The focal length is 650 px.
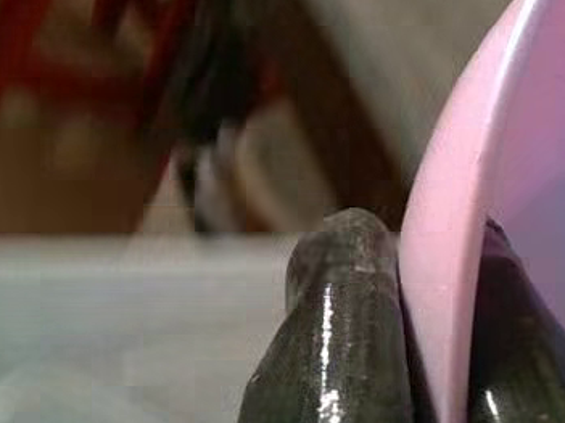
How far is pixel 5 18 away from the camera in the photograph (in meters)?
1.001

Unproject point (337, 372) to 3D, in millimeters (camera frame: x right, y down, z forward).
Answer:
(5, 15, 60)

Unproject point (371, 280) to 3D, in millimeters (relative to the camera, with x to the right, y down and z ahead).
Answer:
(10, 7, 70)

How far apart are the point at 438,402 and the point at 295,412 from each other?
14mm

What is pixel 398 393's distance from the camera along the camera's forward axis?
0.060m

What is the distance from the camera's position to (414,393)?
2.55 inches

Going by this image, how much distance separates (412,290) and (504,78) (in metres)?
0.024

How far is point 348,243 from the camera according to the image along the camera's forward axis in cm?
7.5

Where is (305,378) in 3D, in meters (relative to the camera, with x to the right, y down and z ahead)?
(0.002, 0.015, 0.061)

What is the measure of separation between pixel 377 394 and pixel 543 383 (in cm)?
1.5

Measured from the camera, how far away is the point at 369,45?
35.7 centimetres

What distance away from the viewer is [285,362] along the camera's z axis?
0.063m

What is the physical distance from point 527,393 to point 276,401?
0.075ft

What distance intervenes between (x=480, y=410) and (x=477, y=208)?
1.9 centimetres

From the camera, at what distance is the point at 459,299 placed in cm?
6.0

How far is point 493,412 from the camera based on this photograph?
0.057m

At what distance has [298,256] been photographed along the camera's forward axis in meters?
0.076
